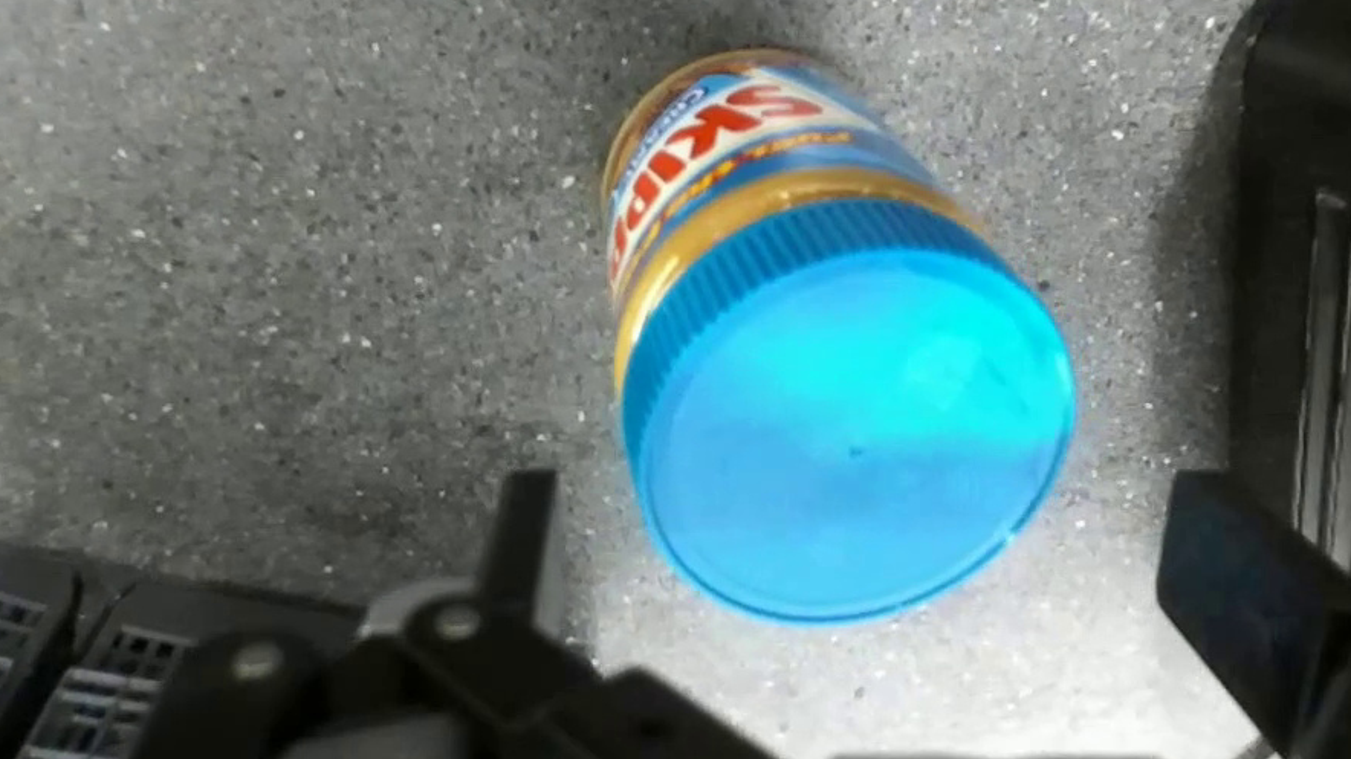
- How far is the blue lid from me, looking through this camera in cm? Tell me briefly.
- Looks like 16.7 cm.
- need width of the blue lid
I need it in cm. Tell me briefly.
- Best guess: 6.8 cm.
